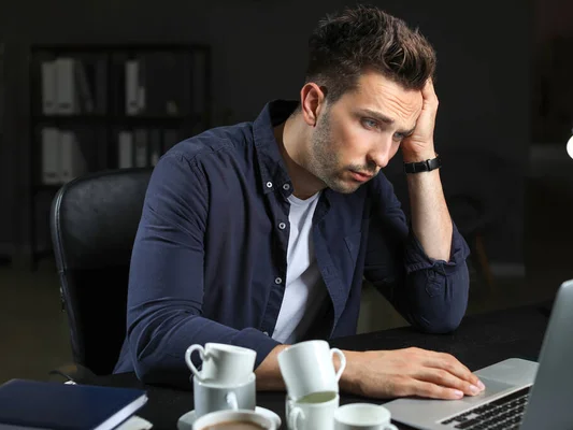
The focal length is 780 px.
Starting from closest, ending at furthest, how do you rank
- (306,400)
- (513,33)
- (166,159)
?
(306,400) < (166,159) < (513,33)

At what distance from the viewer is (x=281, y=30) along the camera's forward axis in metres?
4.12

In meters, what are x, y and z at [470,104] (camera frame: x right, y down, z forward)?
(0.98, -0.59, 4.19)

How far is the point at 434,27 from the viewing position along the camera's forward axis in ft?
13.4

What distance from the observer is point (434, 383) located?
1.07m

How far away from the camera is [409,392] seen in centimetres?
106

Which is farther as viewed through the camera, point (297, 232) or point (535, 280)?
point (535, 280)

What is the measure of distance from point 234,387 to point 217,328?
301 mm

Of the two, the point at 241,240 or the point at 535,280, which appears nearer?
the point at 241,240

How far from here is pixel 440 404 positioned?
1.03 meters

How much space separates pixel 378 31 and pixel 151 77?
2.89 meters

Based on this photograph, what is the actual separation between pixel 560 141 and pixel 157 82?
7.09 feet

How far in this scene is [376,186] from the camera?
65.1 inches

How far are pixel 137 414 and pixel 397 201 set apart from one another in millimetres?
840

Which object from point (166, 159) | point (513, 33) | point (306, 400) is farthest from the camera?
point (513, 33)

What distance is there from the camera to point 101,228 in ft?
4.99

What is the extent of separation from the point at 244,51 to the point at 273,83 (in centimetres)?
23

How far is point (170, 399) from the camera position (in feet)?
3.51

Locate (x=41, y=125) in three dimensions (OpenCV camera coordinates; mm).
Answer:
(-1401, -513, 4485)

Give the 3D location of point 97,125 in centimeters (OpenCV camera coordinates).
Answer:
(-104, -49, 432)

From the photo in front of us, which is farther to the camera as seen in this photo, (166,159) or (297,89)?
(297,89)

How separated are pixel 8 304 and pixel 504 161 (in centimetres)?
276

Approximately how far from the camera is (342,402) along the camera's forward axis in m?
1.06
